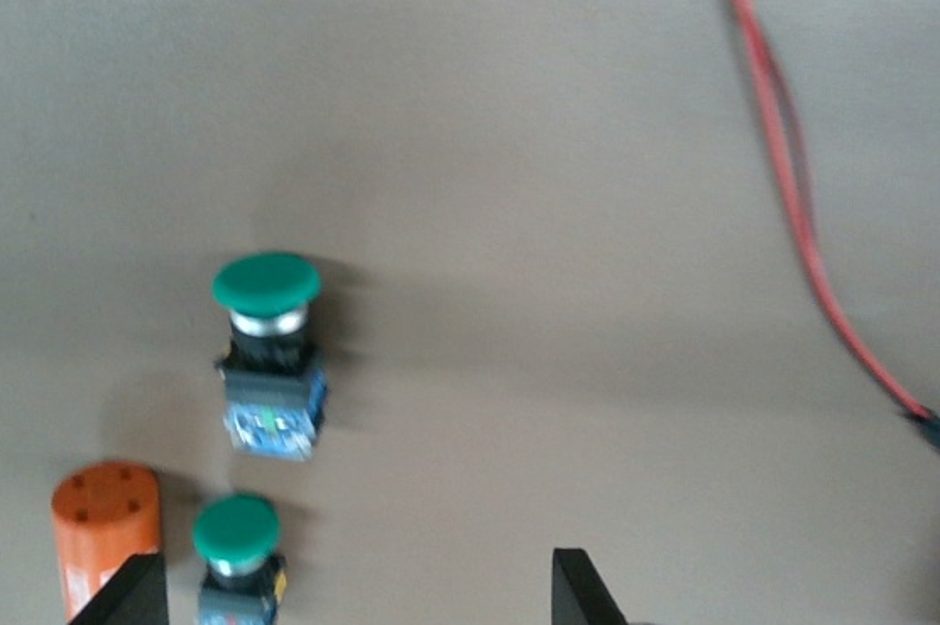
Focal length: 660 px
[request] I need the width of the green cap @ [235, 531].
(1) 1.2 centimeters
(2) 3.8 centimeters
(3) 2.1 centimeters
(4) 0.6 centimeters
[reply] 2
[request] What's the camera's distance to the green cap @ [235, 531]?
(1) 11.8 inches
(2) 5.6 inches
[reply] 1
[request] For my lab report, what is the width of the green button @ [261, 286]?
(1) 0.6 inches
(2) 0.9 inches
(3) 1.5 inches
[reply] 3
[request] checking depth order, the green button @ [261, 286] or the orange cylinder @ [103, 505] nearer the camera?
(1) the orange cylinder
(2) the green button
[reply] 2
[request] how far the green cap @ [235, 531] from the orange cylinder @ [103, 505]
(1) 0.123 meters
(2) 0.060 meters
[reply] 2
